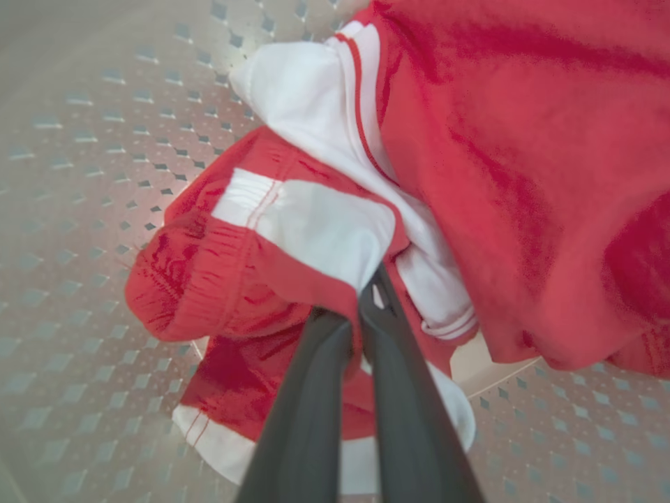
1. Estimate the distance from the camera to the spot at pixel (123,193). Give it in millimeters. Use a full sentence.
Relative to the camera, the spot at pixel (123,193) sits at a depth of 170 mm.
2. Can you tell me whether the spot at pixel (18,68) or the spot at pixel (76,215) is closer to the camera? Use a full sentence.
Of the spot at pixel (18,68) and the spot at pixel (76,215), nearest the camera position is the spot at pixel (18,68).
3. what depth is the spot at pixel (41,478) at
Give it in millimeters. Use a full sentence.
Judging by eye, the spot at pixel (41,478) is 113 mm from the camera.
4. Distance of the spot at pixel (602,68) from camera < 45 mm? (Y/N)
N
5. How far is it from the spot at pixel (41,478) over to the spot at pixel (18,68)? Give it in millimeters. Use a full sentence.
Going straight from the spot at pixel (41,478) to the spot at pixel (18,68) covers 125 mm.
